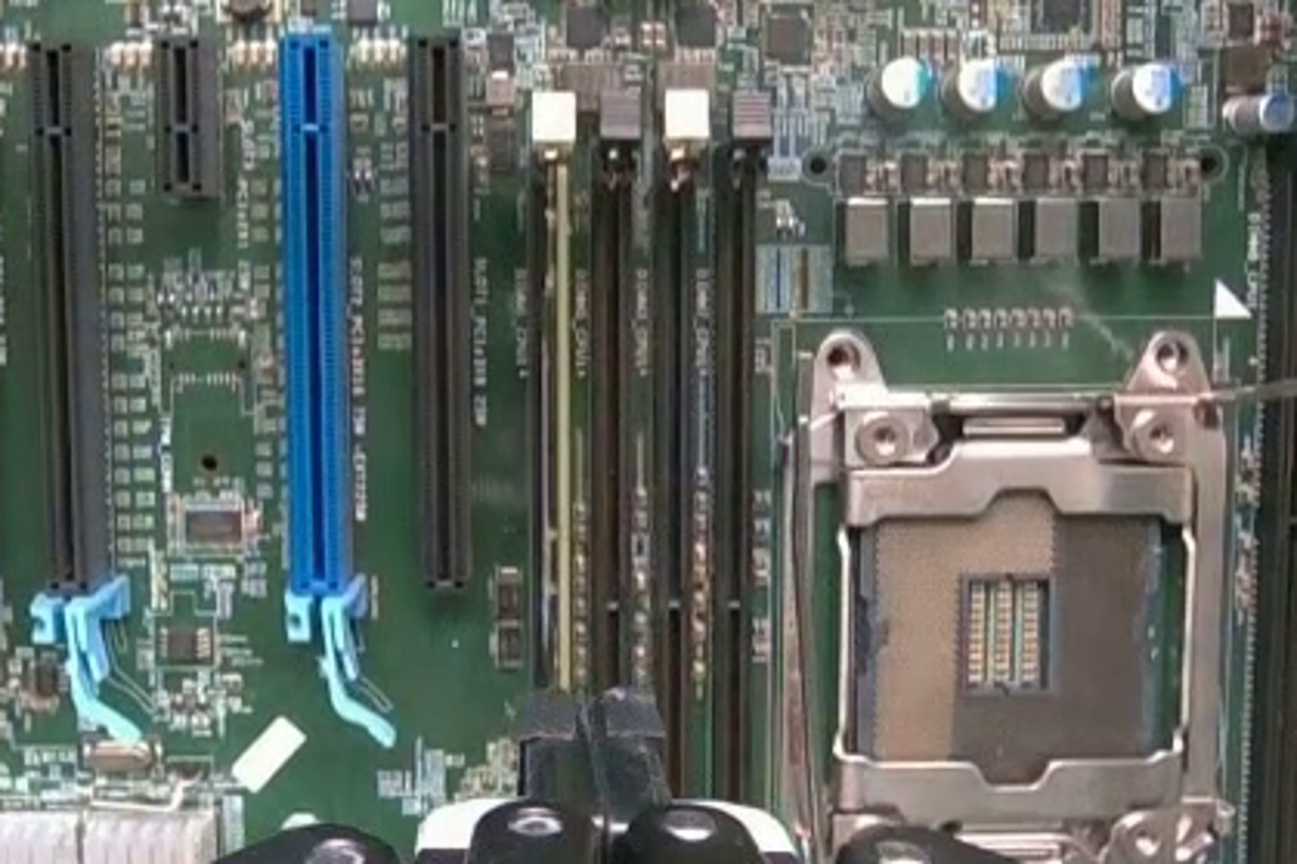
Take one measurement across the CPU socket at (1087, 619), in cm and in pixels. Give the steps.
Actual size ≈ 6.7 cm
Edge pixels: (840, 619), (1224, 619)
Apparent size = 1224 - 840 = 384 px
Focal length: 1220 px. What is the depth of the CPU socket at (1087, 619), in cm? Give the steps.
Depth = focal length × actual size / apparent size = 1220 × 6.7 / 384 = 21.3 cm
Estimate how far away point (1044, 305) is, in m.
0.20
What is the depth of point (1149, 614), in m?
0.21
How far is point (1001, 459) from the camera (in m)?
0.20
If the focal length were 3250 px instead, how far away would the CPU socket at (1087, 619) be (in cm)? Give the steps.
Depth = focal length × actual size / apparent size = 3250 × 6.7 / 384 = 56.7 cm
